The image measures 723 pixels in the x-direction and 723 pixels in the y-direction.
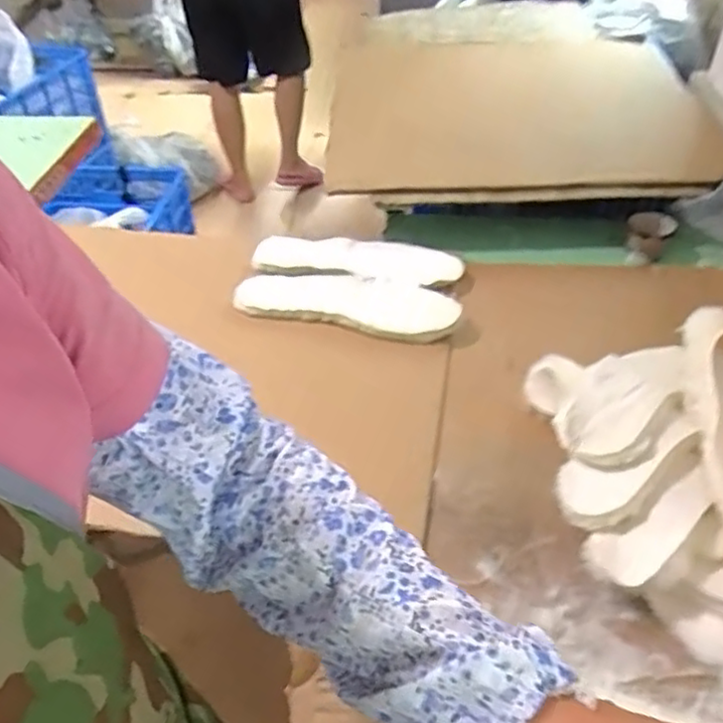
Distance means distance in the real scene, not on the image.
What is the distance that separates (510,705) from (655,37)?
57.84 inches

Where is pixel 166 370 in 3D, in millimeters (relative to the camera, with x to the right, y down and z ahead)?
(-93, 5, 324)

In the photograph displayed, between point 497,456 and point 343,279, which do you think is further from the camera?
point 343,279

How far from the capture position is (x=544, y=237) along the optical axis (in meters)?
1.007

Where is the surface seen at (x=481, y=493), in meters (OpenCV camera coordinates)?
(0.115, 0.126, 0.650)

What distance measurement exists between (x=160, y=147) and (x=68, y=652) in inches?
94.64

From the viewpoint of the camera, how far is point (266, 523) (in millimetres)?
336

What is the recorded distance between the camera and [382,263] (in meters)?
0.883

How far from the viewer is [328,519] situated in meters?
0.326

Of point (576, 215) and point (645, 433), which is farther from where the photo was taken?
point (576, 215)

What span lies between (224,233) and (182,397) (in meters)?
2.232

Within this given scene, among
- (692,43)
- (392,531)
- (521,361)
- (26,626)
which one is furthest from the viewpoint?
(692,43)

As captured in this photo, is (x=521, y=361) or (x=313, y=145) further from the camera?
(x=313, y=145)

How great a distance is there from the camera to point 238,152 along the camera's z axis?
96.19 inches

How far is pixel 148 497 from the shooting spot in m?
0.337

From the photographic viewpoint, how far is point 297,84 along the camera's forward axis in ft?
7.817

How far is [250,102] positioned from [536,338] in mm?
2060

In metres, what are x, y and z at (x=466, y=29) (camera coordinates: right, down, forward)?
(0.217, -0.687, 1.402)

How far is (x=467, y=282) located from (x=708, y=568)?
1.453 feet

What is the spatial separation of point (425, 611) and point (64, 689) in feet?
0.470

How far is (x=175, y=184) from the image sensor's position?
186.2 centimetres

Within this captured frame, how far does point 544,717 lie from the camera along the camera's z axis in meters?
0.262

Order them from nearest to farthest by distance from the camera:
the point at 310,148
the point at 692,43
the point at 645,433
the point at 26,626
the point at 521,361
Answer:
the point at 26,626 < the point at 645,433 < the point at 521,361 < the point at 692,43 < the point at 310,148
